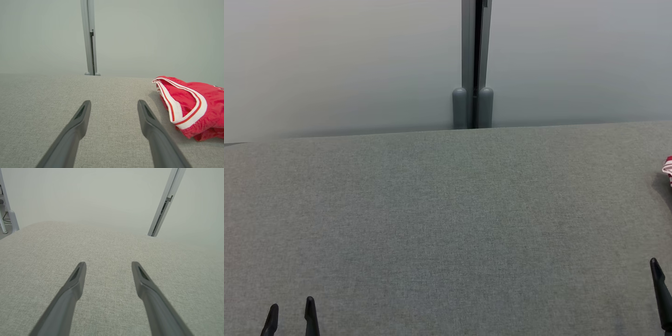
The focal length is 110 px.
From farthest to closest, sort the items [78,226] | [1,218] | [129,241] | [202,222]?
[1,218] → [202,222] → [78,226] → [129,241]

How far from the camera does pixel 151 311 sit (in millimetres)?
66

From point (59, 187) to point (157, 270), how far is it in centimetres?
71.5

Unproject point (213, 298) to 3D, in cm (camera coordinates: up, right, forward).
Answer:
(-9.2, 20.1, 22.5)

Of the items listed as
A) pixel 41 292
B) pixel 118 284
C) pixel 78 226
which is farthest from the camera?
pixel 78 226

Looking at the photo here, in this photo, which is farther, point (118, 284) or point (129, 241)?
point (129, 241)

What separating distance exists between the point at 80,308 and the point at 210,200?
2.829 ft

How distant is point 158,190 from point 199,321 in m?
0.655

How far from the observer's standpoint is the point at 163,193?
25.37 inches

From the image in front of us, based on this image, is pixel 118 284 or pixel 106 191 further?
pixel 106 191

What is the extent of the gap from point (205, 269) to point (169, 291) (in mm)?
159

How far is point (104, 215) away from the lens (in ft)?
2.440

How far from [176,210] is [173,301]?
2.154 ft

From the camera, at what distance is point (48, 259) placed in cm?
24.8

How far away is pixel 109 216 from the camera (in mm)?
743

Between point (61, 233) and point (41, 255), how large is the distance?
0.124 metres

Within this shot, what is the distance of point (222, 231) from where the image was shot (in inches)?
29.09

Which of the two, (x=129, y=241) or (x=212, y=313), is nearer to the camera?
(x=212, y=313)

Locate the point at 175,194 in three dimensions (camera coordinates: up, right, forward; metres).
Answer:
(0.328, 0.363, 0.642)

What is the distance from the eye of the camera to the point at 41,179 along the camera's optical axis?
64.0cm

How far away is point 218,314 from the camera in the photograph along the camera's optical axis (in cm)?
19.8

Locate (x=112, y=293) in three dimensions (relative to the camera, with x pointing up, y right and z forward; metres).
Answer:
(-0.072, 0.001, 0.200)

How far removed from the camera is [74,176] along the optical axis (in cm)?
62.4
